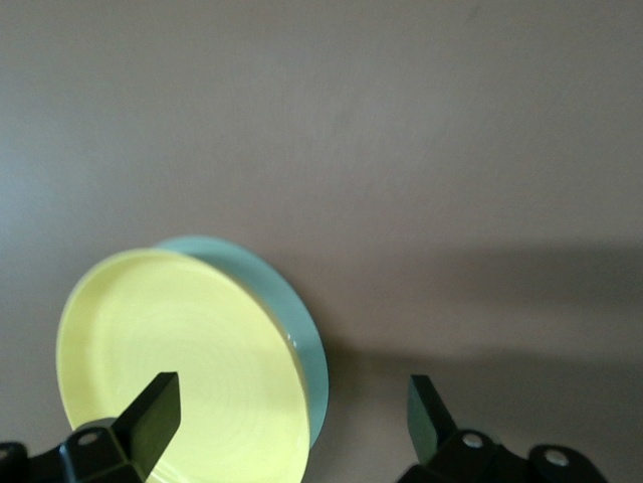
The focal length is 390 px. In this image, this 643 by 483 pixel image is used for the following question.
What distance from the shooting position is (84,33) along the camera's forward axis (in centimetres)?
27.6

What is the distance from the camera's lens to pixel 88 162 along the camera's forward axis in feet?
0.95

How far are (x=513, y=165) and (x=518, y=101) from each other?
0.103 ft

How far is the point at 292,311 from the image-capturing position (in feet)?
0.80

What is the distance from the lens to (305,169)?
23.3cm

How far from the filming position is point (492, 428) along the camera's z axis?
0.21m

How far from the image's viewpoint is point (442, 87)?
0.663ft

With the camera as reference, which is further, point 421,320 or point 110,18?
point 110,18

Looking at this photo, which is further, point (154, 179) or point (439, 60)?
point (154, 179)

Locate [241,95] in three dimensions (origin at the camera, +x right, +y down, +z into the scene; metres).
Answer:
(-0.051, -0.092, 0.241)

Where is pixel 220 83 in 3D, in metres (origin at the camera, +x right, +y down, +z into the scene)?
(-0.065, -0.101, 0.245)

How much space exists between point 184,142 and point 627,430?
0.30 m

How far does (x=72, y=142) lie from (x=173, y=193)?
3.93 inches

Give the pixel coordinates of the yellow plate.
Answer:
(181, 367)

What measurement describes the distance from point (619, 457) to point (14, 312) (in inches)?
17.65

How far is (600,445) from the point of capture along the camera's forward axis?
0.20 metres

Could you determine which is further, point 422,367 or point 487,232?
point 422,367

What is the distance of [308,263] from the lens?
0.787 ft
